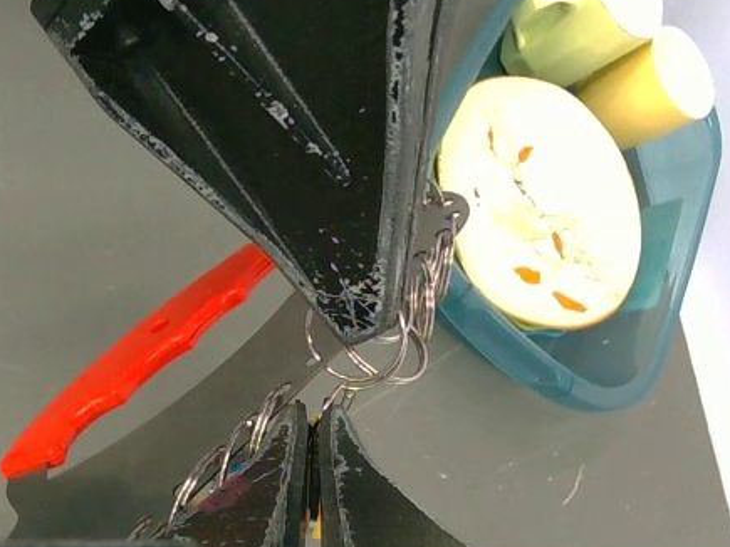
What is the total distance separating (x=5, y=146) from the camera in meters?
0.365

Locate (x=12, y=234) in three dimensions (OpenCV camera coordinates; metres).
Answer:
(-0.194, -0.022, 0.354)

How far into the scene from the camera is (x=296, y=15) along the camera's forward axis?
0.110 metres

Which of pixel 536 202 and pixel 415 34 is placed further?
pixel 536 202

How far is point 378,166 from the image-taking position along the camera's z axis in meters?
0.119

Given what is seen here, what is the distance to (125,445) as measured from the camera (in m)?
0.360

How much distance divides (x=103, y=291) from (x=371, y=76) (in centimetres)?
30.5

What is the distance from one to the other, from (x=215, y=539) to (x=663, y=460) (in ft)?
2.013

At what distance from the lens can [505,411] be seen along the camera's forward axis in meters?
0.511

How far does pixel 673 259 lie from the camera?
1.792ft

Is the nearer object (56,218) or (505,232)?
(56,218)

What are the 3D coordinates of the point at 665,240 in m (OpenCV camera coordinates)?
(0.251, -0.027, 0.565)

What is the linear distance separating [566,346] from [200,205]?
304 millimetres

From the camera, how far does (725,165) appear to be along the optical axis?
65.1cm

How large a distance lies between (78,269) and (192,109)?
0.912 ft

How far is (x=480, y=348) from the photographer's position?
1.406 ft

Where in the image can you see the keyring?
(375,361)
